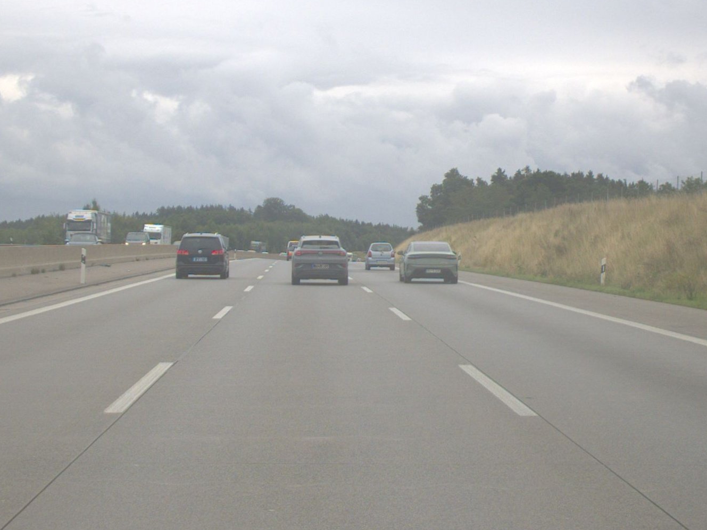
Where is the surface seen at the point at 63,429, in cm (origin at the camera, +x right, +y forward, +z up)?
(-225, 1409, -126)

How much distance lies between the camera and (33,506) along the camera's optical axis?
10.2m

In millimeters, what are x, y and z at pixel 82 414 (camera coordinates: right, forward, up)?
(-2273, 15277, -1247)

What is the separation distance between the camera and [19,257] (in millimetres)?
53354

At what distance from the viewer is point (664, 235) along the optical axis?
74636 millimetres

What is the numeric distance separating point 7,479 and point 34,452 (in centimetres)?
127

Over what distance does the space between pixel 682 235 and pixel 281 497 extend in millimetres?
61349

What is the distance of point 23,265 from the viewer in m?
53.7

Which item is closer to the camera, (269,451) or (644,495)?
(644,495)

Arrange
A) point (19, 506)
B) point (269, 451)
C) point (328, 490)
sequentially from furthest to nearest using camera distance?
point (269, 451) → point (328, 490) → point (19, 506)

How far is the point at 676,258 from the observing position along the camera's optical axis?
67.0m

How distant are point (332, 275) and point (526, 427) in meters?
42.7

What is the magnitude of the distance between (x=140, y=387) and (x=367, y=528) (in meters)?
8.66

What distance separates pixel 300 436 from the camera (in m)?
13.8

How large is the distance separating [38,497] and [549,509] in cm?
294

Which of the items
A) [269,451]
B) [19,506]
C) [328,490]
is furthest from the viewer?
[269,451]

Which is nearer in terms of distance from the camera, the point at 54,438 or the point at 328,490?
the point at 328,490

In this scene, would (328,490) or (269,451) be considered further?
(269,451)

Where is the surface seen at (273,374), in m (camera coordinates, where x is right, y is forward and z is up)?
(-0.87, 19.82, -1.18)

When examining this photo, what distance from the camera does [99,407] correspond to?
15954 millimetres

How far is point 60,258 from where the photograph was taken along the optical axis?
61798mm

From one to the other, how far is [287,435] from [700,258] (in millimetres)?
50699

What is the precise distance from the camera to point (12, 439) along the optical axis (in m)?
13.4
